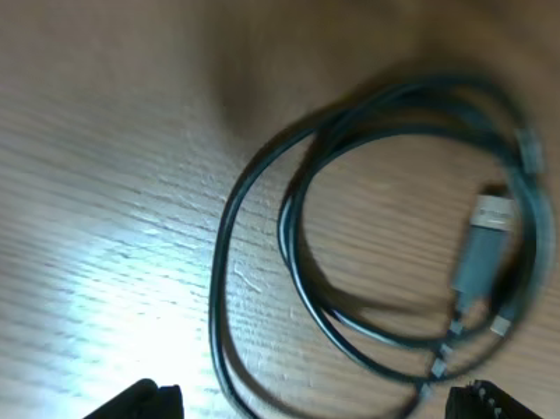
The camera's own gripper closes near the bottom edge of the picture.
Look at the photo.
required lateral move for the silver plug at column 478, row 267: right
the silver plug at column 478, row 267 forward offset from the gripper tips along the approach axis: 0.084 m
